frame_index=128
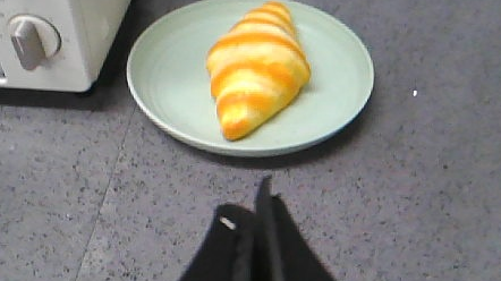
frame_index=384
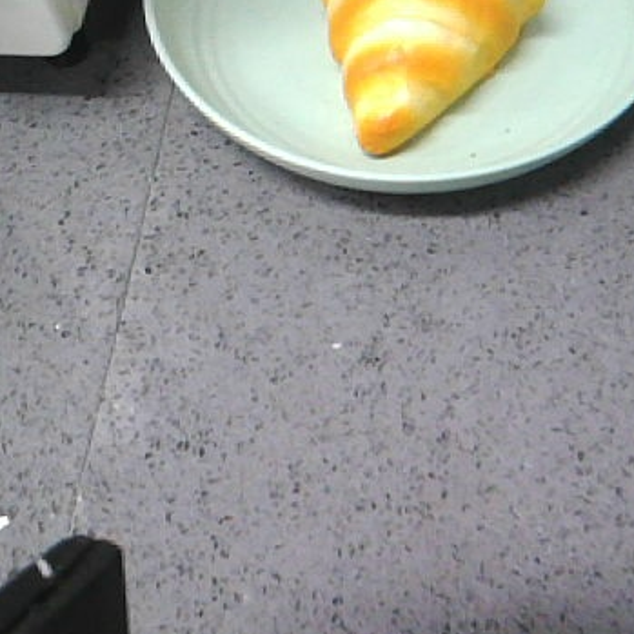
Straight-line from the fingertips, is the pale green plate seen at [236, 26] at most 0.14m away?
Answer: no
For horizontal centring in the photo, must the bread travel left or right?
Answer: left
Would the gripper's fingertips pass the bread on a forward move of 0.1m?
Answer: no
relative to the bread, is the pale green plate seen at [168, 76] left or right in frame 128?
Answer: left
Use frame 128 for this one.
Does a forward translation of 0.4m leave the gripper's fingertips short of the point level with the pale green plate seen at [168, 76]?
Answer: no
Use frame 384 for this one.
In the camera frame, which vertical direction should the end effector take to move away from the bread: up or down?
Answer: down
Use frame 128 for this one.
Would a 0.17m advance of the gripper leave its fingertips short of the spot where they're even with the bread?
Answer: yes
